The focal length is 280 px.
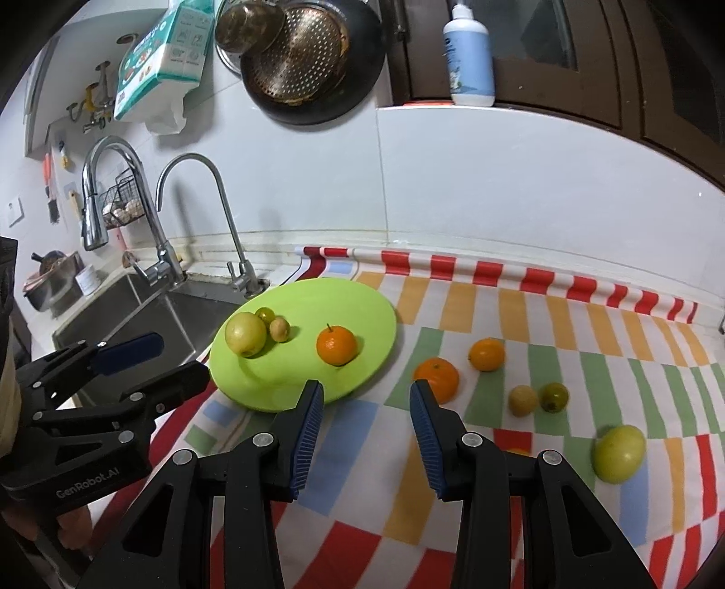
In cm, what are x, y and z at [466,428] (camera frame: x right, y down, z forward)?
(8.5, 9.9, 21.1)

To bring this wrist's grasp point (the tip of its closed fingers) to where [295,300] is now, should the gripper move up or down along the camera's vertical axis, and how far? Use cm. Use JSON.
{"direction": "up", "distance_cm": 5.2}

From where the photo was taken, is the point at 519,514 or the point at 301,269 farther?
the point at 301,269

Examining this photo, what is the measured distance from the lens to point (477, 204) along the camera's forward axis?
0.336 m

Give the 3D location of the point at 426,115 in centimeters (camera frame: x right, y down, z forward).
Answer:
(7.6, -24.9, 28.6)

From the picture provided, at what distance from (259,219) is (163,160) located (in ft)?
1.143

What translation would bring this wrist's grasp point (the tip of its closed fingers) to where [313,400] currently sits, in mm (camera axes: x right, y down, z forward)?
(-22, -3, -27)

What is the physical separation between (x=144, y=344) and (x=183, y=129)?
1.753ft

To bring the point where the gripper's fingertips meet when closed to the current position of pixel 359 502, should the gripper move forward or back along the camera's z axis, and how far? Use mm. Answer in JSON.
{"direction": "forward", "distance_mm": 41}

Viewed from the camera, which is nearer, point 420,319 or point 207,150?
point 420,319

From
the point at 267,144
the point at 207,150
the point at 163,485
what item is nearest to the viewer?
the point at 163,485

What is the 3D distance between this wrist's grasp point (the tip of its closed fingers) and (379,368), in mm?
128

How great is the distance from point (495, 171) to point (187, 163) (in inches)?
23.45

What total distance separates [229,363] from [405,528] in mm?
241

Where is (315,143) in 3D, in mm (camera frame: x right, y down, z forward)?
(-76, -252, 359)

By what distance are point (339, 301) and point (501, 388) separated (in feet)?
0.736

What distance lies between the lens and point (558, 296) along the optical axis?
336 mm

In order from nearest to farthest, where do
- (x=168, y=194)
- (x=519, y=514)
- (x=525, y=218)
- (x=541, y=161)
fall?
(x=519, y=514) → (x=541, y=161) → (x=525, y=218) → (x=168, y=194)

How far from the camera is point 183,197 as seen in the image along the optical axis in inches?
20.38

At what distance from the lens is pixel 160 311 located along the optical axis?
0.473 m

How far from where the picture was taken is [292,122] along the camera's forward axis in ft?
1.098

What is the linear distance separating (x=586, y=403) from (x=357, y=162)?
41.1cm

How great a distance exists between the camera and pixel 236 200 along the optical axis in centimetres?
47.3

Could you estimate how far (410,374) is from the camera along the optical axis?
10.50 inches

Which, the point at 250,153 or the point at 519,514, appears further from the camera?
the point at 250,153

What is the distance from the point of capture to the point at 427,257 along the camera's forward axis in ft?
1.253

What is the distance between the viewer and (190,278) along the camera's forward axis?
55.8cm
